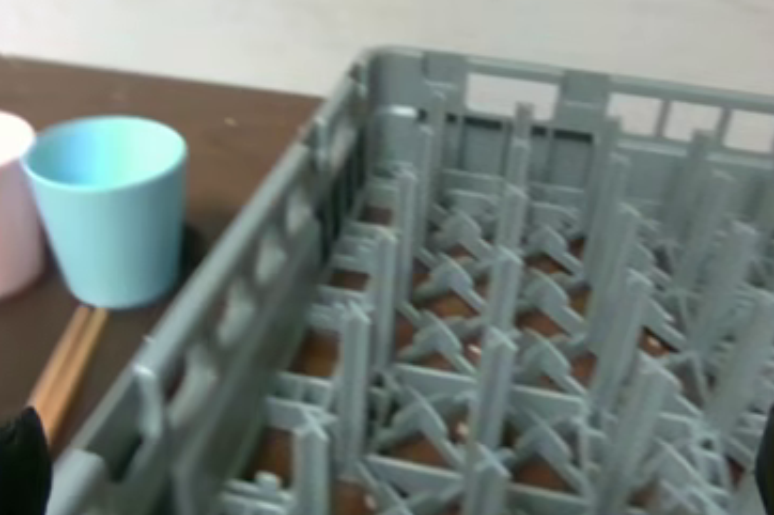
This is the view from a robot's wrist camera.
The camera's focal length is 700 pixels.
If the photo were rotated 180 degrees, which side would the light blue cup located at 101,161 end up on, left or right? -> right
Would a gripper entering from the right border of the photo reach the large square grey plastic rack located at 505,310 sooner than one entering from the left border? -> yes
